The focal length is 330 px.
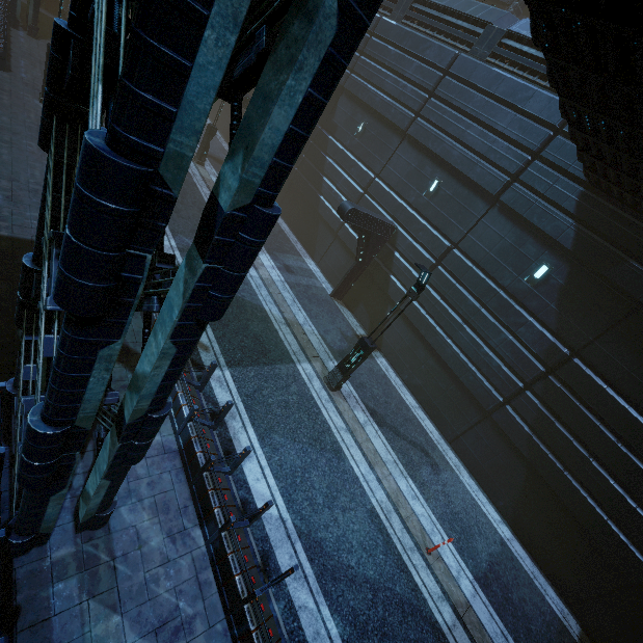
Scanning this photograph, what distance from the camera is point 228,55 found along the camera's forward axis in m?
1.85

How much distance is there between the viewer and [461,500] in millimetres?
12069

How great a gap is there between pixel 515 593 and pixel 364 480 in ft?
19.4

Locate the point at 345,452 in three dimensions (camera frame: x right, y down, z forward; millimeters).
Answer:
(765, 4165, 10603)

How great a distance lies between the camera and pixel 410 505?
10.6 m

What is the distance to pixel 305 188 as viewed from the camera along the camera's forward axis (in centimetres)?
2090

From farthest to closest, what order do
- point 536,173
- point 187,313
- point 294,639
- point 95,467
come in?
point 536,173
point 294,639
point 95,467
point 187,313

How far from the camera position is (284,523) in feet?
26.0

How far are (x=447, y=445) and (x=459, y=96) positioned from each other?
14944 mm

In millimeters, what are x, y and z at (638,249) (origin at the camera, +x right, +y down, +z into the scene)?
(9706, -2198, 10120)

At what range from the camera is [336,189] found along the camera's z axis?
19161mm

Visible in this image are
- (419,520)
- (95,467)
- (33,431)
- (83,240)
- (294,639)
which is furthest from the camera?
(419,520)

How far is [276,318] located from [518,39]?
14811 mm

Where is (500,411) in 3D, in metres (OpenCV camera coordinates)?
(6.82, 3.44, 12.65)

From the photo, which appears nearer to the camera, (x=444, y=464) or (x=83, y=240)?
(x=83, y=240)

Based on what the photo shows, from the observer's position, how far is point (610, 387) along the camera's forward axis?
1064cm

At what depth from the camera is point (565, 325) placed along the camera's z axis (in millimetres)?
11497

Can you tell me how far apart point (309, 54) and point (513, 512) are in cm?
1540

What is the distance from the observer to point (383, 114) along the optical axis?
55.6 feet

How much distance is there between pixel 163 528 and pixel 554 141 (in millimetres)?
16288

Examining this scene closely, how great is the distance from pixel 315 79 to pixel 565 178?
13.1 m

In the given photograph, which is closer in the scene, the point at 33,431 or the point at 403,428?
the point at 33,431

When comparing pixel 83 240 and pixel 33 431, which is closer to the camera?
pixel 83 240
